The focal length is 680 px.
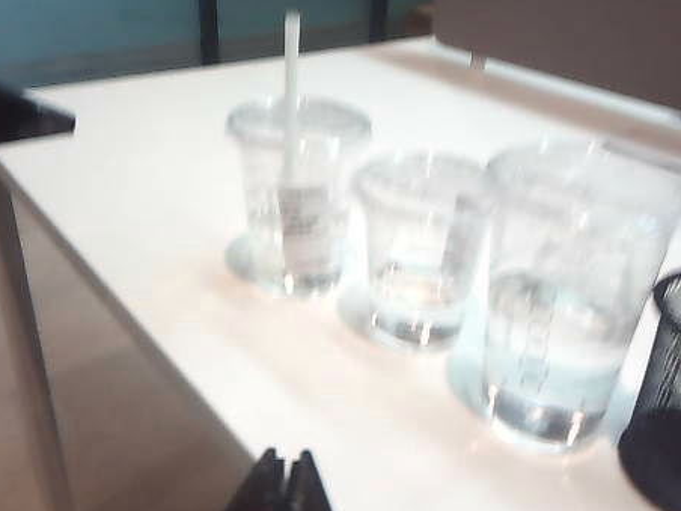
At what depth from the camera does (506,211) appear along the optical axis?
12.77 inches

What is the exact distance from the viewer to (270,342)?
437 millimetres

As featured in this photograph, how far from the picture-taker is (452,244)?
385 millimetres

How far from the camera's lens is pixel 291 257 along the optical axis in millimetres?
462

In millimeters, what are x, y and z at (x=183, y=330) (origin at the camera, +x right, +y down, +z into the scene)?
(-101, 48, 445)

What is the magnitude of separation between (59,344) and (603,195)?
5.022 ft

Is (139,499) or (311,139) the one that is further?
(139,499)

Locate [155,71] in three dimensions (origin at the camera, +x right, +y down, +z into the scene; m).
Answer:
(-0.815, -0.812, 3.002)

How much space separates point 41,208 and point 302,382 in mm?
313

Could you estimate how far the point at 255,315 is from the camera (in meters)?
0.46

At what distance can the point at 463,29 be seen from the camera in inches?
41.52

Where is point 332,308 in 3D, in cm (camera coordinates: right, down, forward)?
(-0.6, 3.6, 47.3)

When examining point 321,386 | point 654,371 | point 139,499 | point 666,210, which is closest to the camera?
point 666,210

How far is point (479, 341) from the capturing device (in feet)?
1.46

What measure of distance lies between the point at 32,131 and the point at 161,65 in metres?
2.80

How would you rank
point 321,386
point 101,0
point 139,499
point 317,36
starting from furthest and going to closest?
point 317,36 > point 101,0 > point 139,499 > point 321,386

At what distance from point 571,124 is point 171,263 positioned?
552 millimetres

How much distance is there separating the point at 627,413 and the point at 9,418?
1.34 meters

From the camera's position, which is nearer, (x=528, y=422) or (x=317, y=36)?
(x=528, y=422)

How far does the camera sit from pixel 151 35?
2.92m

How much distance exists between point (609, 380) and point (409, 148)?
44.1cm

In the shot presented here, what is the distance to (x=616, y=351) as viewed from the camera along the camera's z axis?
33.7 centimetres

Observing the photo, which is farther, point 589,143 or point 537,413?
point 589,143
